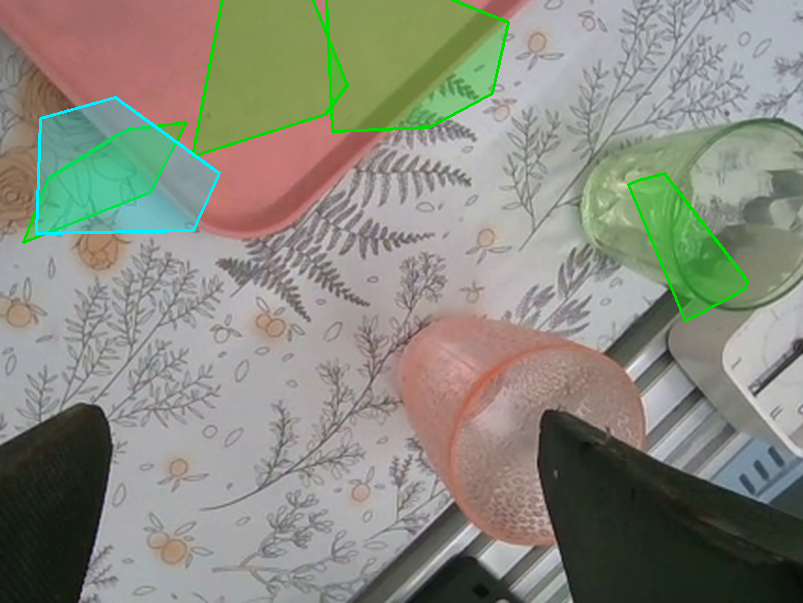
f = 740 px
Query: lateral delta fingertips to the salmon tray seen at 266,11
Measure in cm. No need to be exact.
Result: Best guess: 2 centimeters to the left.
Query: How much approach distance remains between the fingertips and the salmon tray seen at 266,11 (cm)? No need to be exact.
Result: About 21 centimeters along the axis.
